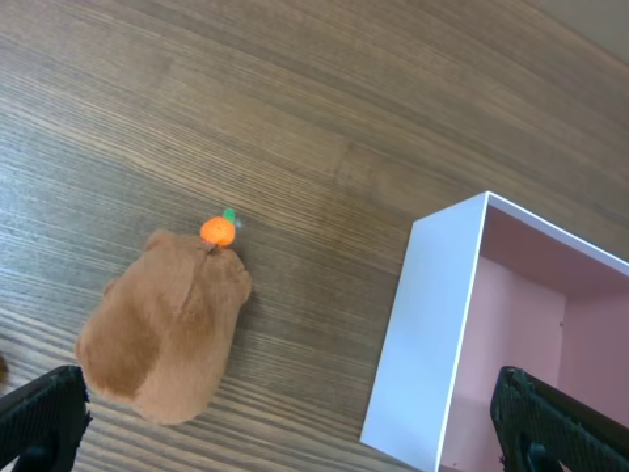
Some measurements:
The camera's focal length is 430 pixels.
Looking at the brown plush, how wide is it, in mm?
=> I'd estimate 76 mm.
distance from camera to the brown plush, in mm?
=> It's roughly 218 mm from the lens.
